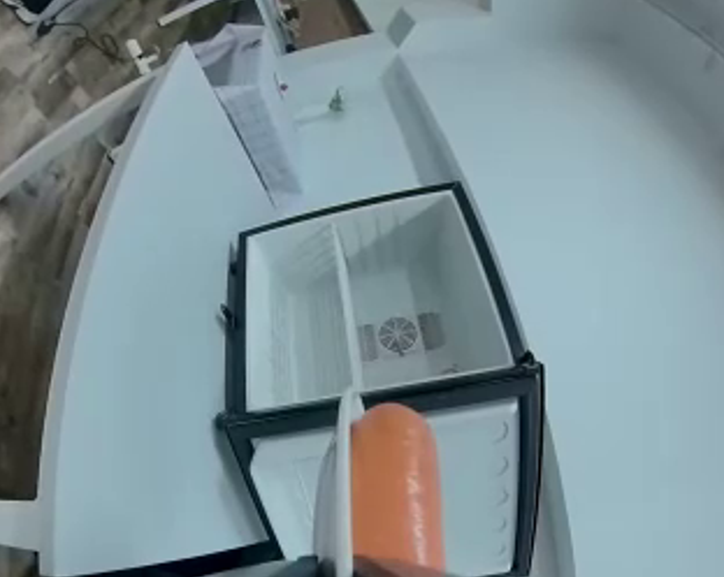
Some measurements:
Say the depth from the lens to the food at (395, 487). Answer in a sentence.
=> The food at (395, 487) has a depth from the camera of 11.9 cm.
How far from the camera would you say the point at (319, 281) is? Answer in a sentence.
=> The z-distance from the camera to the point at (319, 281) is 84.6 cm.
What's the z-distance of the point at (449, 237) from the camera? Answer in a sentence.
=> The point at (449, 237) lies at roughly 72.5 cm from the camera.
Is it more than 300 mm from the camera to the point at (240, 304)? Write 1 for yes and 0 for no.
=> 1
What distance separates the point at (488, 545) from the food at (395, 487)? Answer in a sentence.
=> Measured in 3D, the distance from the point at (488, 545) to the food at (395, 487) is 52.0 cm.
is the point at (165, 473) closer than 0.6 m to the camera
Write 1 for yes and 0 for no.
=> 1
